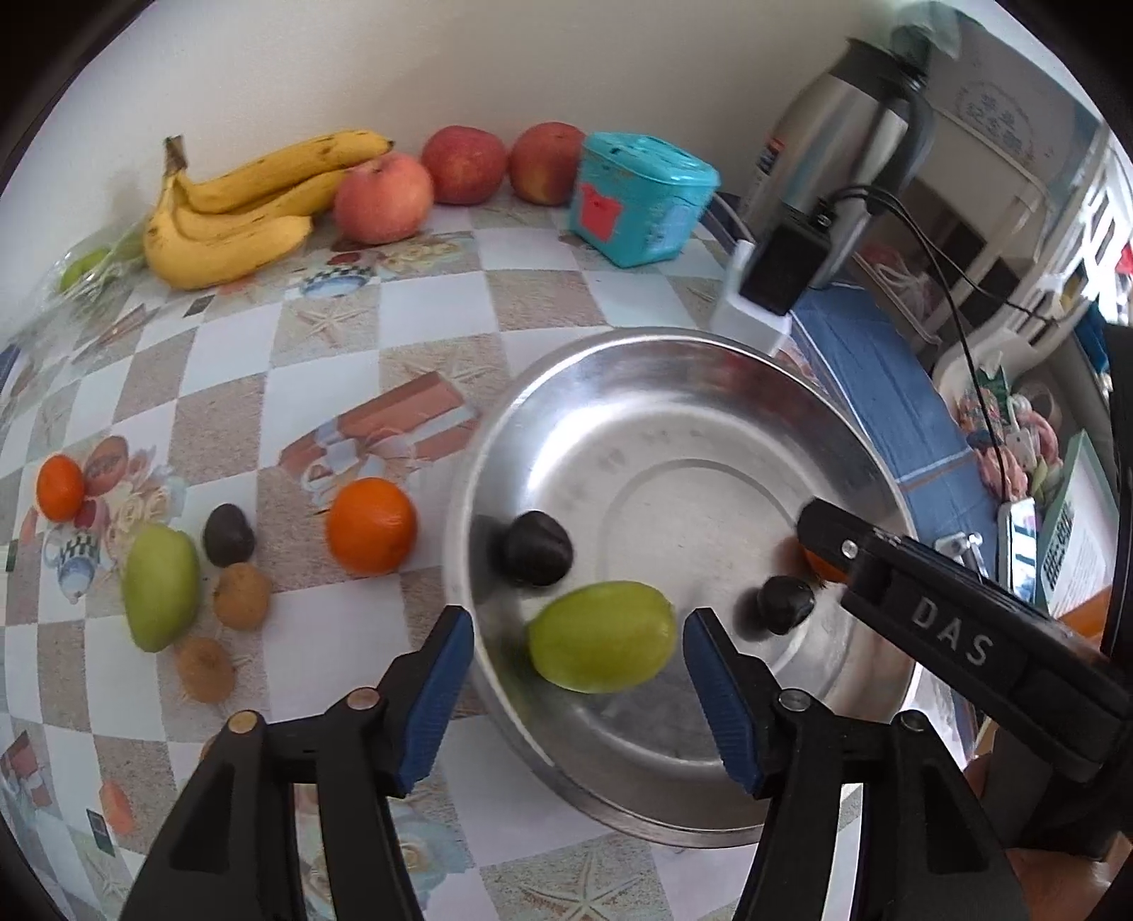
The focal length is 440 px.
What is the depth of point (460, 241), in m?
0.258
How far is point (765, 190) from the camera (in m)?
0.293
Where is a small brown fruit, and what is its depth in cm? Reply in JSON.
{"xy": [241, 596], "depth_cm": 12.4}
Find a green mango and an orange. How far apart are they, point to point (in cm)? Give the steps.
Green mango: pixel (603, 637), depth ≈ 12.9 cm
Orange: pixel (372, 519), depth ≈ 13.6 cm
Gap in the image plane ≈ 8.5 cm
Depth gap = 13.6 - 12.9 = 0.7 cm
Total distance = √(gap in the image plane² + depth gap²) = √(8.5² + 0.7²) = 8.5 cm
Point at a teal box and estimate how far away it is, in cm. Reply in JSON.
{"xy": [643, 193], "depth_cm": 21.9}
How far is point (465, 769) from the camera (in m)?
0.133
